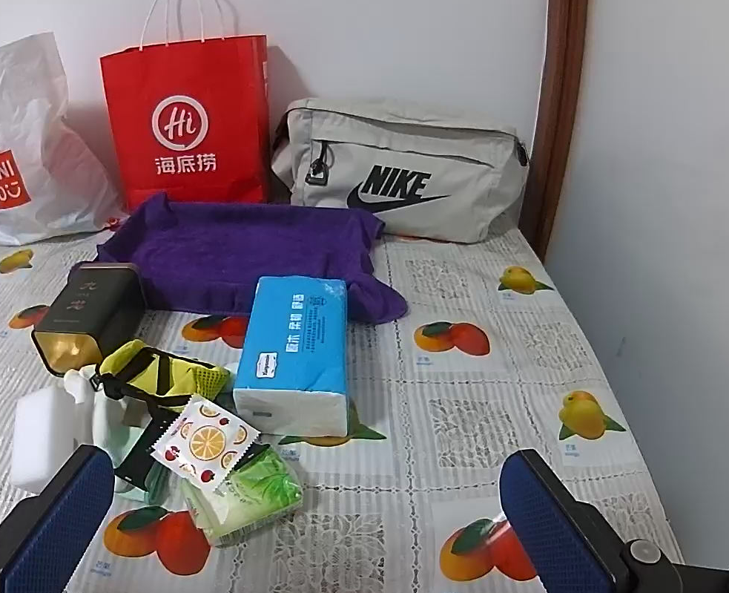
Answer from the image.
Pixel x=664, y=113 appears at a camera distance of 19 in.
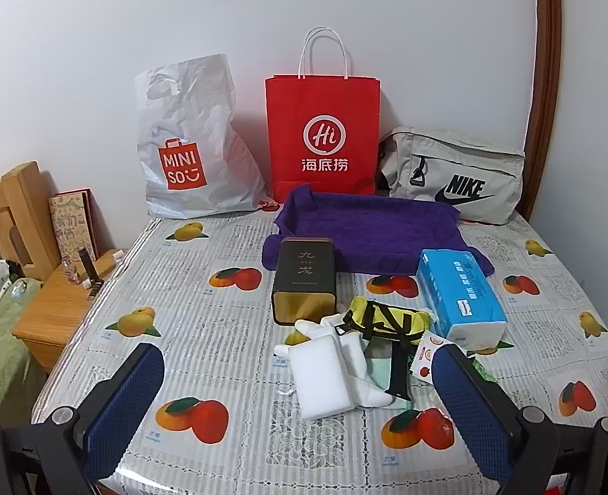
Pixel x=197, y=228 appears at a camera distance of 24 in.
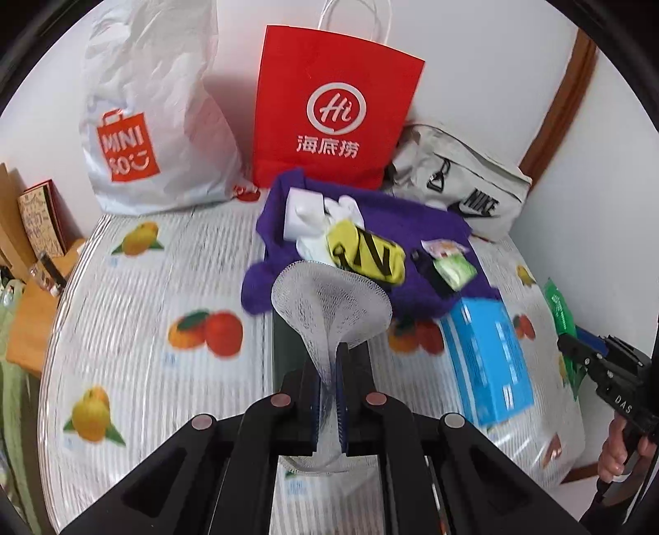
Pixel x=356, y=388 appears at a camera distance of 3 in.
